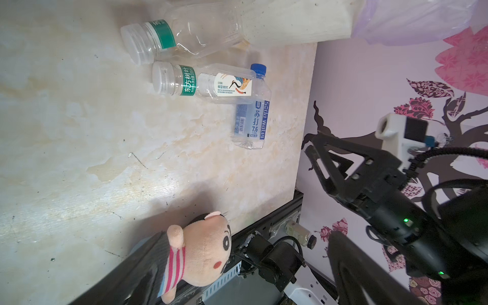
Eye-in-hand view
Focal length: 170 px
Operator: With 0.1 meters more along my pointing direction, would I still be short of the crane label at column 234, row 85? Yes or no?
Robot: Yes.
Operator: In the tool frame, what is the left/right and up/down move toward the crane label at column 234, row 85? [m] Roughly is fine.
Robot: left by 0.02, up by 0.04
